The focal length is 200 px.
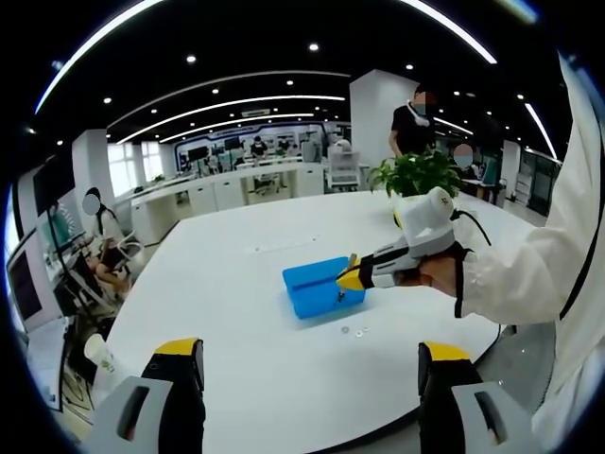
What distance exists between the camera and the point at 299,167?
2.731 metres

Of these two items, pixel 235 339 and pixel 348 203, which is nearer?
pixel 235 339

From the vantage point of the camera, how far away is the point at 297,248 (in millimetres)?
650

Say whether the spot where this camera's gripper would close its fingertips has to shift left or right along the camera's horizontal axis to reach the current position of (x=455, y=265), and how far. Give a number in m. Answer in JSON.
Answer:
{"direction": "right", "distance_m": 0.184}

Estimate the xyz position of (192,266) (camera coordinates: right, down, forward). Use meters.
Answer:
(-0.400, 0.066, 0.572)

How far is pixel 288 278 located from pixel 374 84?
3.495 meters

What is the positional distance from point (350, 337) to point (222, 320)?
27.0 centimetres

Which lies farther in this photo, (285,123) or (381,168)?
(285,123)

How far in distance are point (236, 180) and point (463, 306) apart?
273.7cm

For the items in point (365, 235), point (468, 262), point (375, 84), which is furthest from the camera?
point (375, 84)

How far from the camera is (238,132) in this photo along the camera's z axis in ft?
16.426

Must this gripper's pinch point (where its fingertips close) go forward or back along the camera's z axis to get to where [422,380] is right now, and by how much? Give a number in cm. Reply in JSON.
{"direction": "back", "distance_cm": 4.4}

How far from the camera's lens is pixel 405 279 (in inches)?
9.86

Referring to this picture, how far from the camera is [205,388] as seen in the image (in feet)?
0.783

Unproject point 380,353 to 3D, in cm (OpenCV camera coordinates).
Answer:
(11.8, 18.9, 30.4)

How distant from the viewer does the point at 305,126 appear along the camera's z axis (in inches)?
201.37

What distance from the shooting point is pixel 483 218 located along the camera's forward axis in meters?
0.867

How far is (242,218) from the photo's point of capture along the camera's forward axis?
0.929 metres

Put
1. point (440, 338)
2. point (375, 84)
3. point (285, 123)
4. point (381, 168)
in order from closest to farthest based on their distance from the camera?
point (440, 338) < point (381, 168) < point (375, 84) < point (285, 123)

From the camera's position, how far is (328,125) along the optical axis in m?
5.176

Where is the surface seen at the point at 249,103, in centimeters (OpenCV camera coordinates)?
(-176.8, -392.0, 426.3)

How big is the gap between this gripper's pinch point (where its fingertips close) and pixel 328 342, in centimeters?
25.1

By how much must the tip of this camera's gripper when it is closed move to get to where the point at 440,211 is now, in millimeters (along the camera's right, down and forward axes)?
(134, -96, 68)

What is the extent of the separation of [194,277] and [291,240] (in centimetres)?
35.3

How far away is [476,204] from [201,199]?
3.074 m

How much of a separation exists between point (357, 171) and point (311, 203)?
2237 mm
